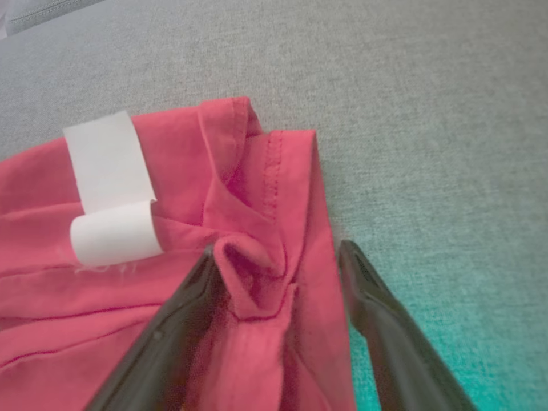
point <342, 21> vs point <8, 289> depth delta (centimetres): 5.4
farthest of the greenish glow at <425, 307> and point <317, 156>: point <317, 156>
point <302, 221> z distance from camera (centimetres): 10.0
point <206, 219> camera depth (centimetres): 10.6
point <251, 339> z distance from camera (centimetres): 8.3
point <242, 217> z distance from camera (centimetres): 10.2
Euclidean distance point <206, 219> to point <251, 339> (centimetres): 4.6
